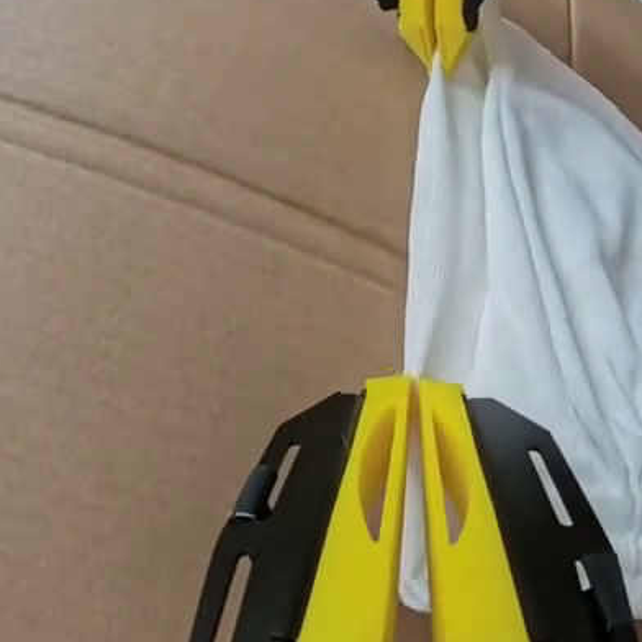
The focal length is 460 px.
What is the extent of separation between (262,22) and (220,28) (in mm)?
30

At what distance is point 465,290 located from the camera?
0.247 m

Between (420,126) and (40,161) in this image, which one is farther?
(420,126)

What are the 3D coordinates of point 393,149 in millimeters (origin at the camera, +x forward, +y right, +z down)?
(276, 42, -107)

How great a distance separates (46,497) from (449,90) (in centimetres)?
31.5

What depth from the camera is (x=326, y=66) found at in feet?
0.909

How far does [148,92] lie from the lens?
23.2cm

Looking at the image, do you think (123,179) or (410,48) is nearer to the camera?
(123,179)

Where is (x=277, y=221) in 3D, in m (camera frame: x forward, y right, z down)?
(0.238, -0.023, -0.051)

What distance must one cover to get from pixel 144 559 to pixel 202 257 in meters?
0.138

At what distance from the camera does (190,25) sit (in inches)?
9.92

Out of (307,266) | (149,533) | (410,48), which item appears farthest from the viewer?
(410,48)

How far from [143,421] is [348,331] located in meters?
0.108

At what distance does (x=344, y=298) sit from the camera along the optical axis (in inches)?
9.40

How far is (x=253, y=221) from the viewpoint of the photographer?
233 millimetres

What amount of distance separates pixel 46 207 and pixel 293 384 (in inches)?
5.77

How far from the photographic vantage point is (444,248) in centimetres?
24.6

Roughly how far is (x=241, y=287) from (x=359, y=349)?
66 mm

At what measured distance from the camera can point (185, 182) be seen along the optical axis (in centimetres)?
22.7

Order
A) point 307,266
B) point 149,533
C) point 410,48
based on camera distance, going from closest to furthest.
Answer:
point 149,533, point 307,266, point 410,48

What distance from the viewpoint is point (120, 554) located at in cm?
17.2

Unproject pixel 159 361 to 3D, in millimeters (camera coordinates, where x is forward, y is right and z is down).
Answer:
(201, -72, 16)
